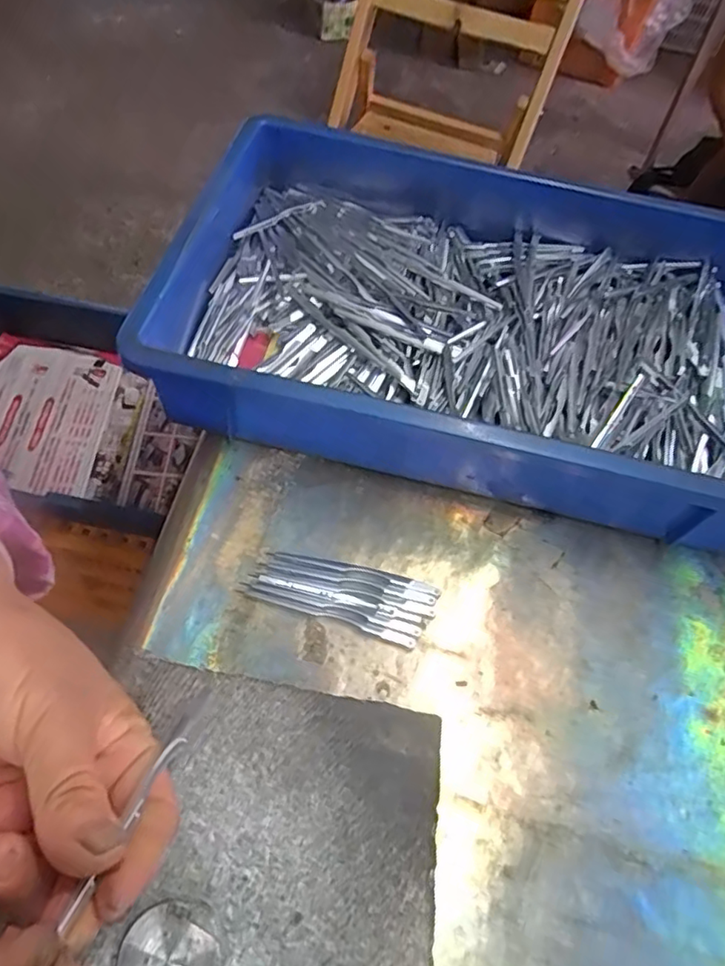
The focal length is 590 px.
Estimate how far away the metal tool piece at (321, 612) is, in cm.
35.4
